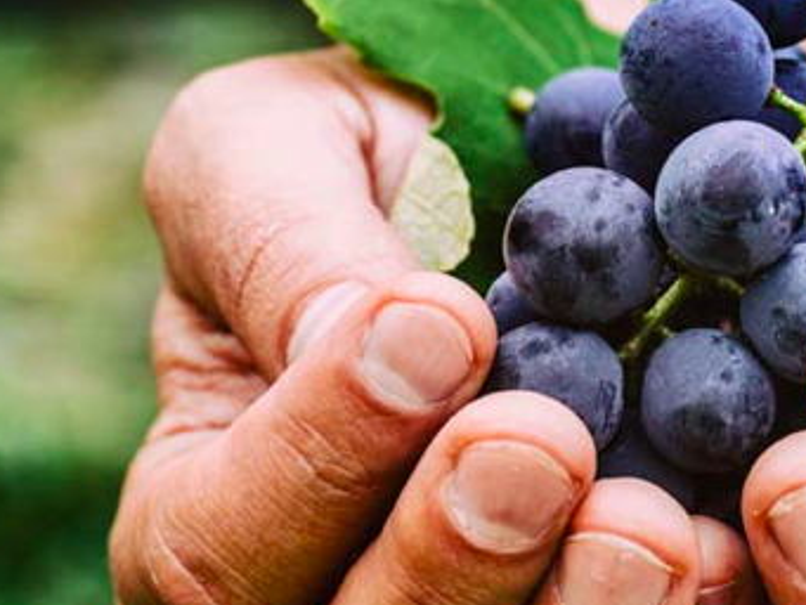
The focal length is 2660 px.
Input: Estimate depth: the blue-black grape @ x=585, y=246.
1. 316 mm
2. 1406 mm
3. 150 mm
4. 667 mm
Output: 1
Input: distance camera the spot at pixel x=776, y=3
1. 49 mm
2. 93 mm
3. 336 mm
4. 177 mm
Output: 3
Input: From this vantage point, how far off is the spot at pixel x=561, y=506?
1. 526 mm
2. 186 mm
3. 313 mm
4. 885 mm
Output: 3
